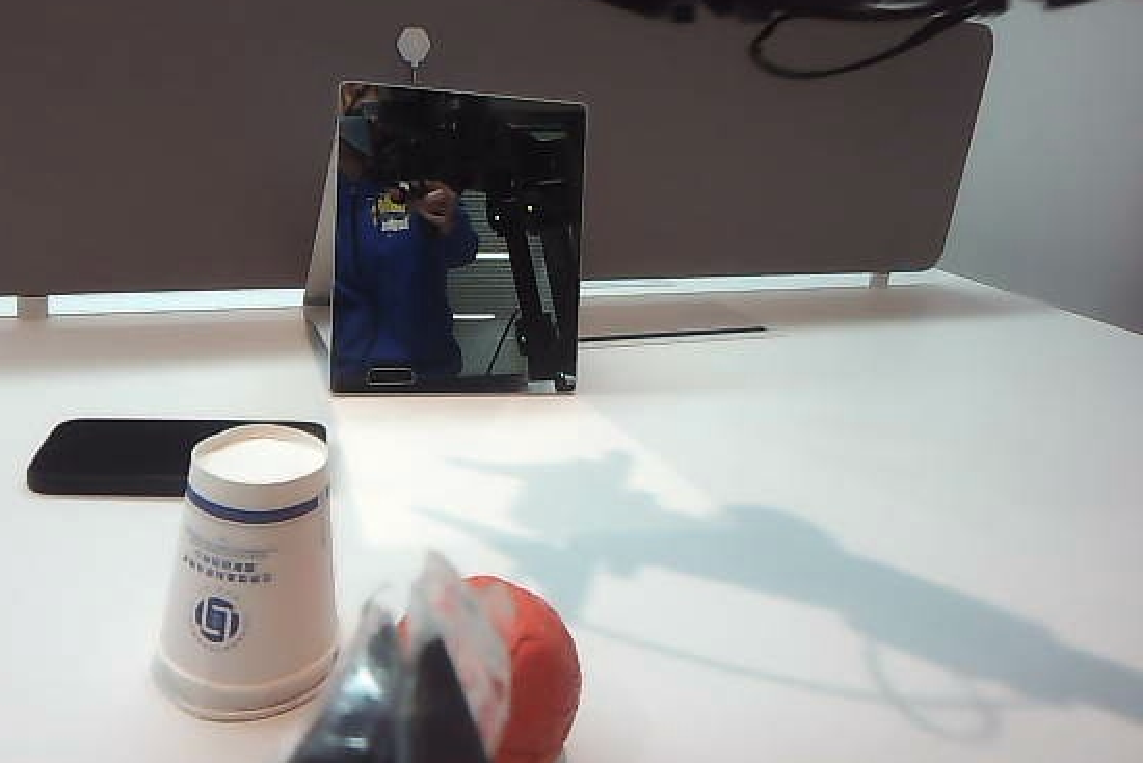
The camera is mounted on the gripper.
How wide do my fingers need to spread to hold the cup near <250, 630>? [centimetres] That'd be about 6.3 centimetres.
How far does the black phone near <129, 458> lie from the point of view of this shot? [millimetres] It's roughly 549 millimetres from the lens.
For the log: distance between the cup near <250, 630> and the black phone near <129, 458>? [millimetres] roughly 216 millimetres
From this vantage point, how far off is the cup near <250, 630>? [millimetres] Around 371 millimetres.
